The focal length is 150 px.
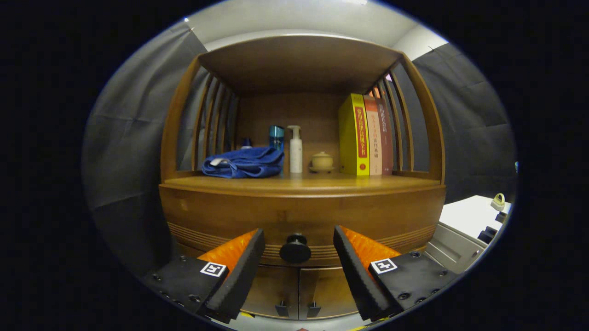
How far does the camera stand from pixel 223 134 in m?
0.47

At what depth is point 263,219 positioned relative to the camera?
0.20 m

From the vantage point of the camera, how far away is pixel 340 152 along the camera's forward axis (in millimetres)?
547

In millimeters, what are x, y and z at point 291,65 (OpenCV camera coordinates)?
(-20, -375, 352)

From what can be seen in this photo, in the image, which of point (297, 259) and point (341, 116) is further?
point (341, 116)

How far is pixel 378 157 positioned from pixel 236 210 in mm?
386

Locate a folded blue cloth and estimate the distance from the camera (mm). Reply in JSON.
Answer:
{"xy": [244, 163], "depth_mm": 313}

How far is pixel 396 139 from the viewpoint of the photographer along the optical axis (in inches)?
14.07

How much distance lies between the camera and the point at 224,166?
31.7 centimetres

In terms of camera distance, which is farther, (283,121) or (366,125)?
(283,121)

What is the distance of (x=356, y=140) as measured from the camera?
387 millimetres

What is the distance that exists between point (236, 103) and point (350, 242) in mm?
667

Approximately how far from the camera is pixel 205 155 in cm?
37.7

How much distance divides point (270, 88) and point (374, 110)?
397 mm

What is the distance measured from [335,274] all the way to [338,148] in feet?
1.58

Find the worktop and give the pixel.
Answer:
[299, 183]

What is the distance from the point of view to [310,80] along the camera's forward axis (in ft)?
1.48

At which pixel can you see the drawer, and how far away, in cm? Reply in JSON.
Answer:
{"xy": [299, 216], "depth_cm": 20.3}

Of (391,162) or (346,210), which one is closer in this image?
(346,210)

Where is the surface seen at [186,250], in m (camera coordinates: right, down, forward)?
(-0.233, 0.188, 0.204)
